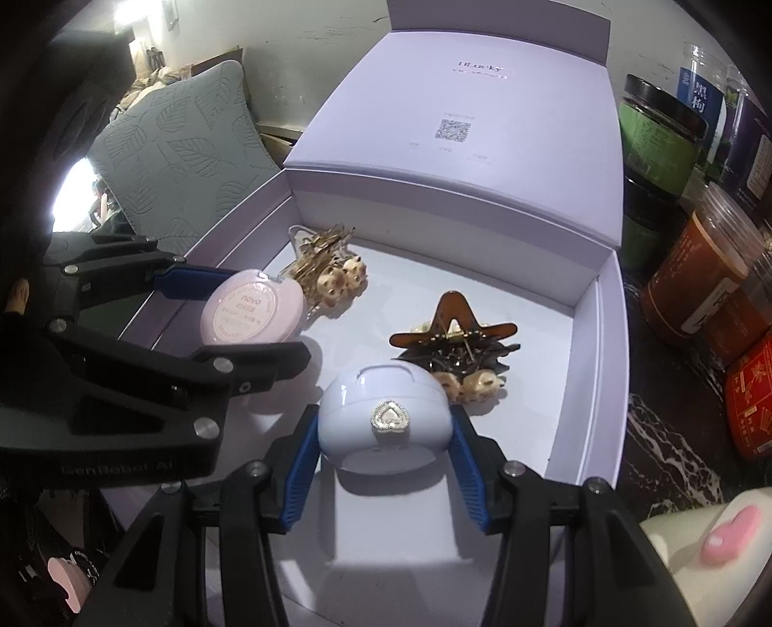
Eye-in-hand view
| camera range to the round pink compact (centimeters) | 12.6 |
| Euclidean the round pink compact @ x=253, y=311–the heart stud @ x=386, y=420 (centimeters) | 8.1 |
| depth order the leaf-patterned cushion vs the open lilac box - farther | leaf-patterned cushion |
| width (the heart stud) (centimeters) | 1.1 |
